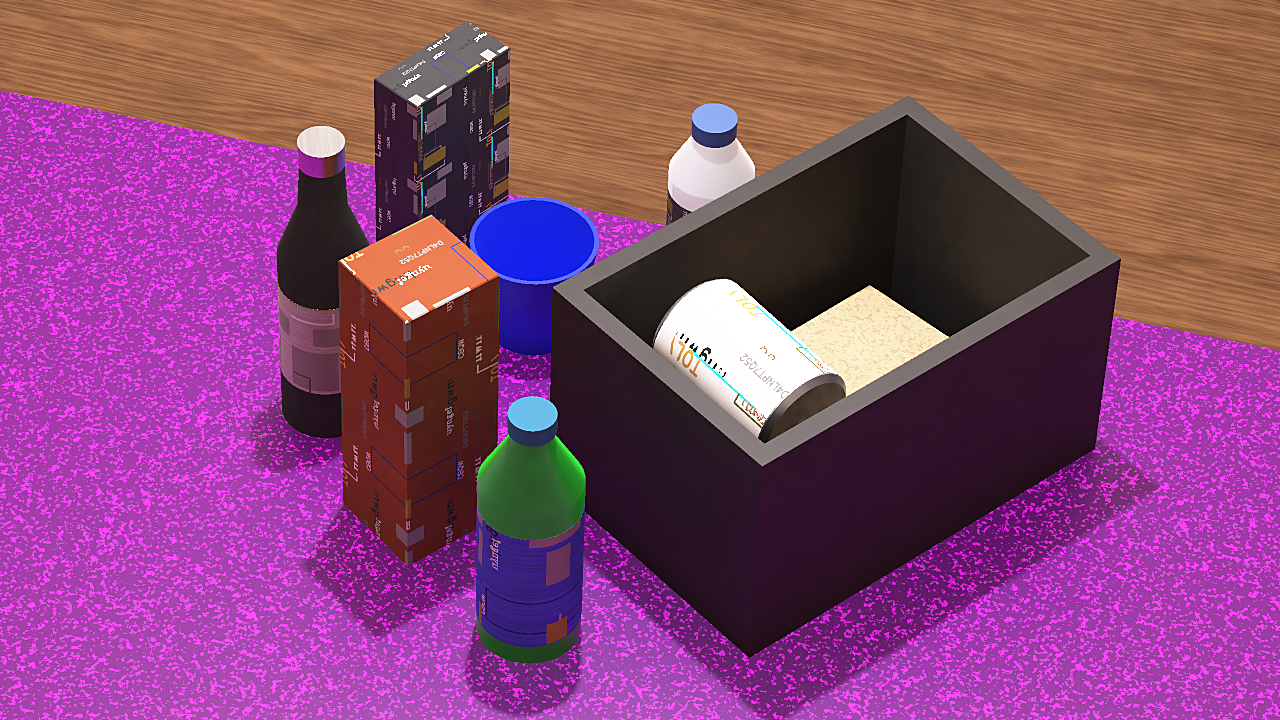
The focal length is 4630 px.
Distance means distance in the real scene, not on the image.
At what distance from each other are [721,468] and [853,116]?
1.640m

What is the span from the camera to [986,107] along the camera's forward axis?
14.570 feet

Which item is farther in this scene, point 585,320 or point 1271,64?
point 1271,64

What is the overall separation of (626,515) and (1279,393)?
0.463 m

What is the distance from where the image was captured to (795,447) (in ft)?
9.165

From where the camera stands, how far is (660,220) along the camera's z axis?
4.311m

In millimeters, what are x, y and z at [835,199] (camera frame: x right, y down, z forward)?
(127, -105, 3019)

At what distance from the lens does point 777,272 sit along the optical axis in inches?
118.98

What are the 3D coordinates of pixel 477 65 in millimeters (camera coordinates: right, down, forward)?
(-106, -193, 3034)

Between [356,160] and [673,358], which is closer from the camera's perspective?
[673,358]

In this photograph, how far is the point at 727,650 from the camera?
9.521 ft

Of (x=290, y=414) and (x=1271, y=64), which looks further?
(x=1271, y=64)

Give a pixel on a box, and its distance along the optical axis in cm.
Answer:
(443, 133), 304.1 cm

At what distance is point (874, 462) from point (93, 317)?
0.572m

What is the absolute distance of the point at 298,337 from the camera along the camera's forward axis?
297.1 cm

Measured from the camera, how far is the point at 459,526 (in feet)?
9.701

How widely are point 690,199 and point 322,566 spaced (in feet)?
1.158

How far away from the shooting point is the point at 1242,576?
2962 mm
